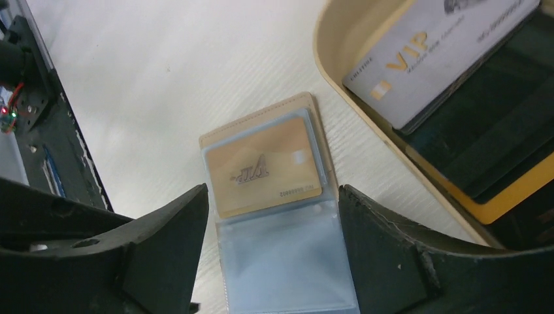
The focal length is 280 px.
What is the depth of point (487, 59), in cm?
13.9
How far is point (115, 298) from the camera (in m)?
0.064
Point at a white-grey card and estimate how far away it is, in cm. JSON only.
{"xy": [445, 33], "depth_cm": 15.2}
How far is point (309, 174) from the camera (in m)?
0.192
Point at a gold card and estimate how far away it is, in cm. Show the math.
Position in the image: (262, 169)
Edge pixels: (253, 133), (271, 206)
Apparent size = √((271 − 253)² + (206 − 133)²) = 75 px
Actual size ≈ 5.7 cm
Depth = focal length × actual size ÷ apparent size = 280 × 5.7 ÷ 75 = 21.3 cm
